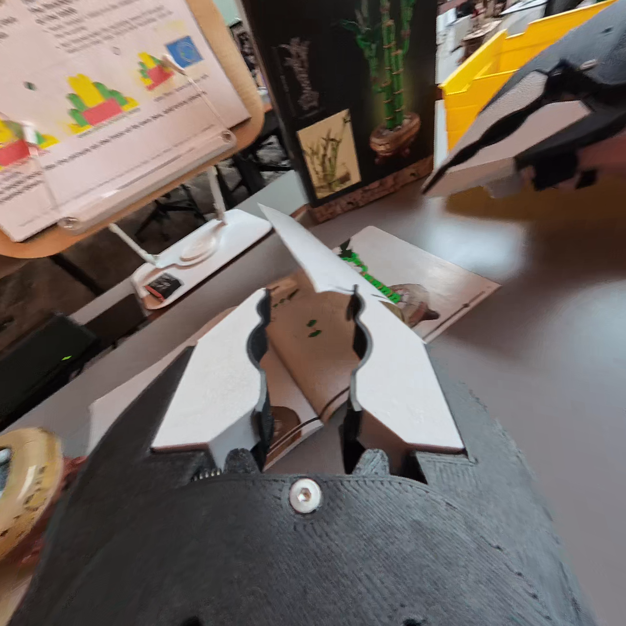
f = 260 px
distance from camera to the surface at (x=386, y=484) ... 5.2 cm.
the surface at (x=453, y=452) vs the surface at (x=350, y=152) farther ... The surface at (x=350, y=152).
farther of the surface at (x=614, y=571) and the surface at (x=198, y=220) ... The surface at (x=198, y=220).
